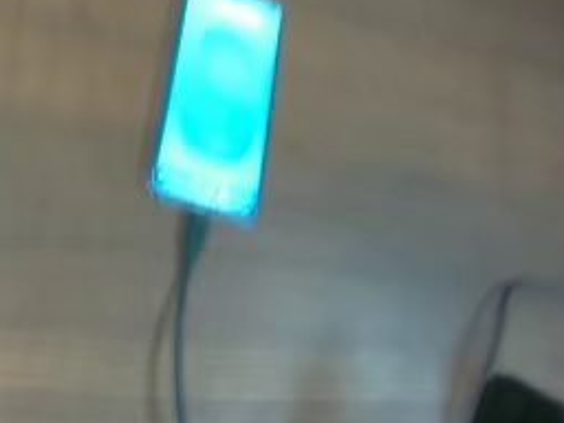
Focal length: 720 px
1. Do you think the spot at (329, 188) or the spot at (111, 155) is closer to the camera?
the spot at (111, 155)
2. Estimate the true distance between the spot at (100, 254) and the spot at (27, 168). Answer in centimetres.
6.1 centimetres
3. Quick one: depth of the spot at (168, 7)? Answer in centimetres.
43.3 centimetres
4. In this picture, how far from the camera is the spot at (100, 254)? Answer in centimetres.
37.9 centimetres
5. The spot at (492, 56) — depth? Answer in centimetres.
58.8 centimetres
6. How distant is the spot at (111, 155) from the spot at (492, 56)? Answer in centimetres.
33.3 centimetres
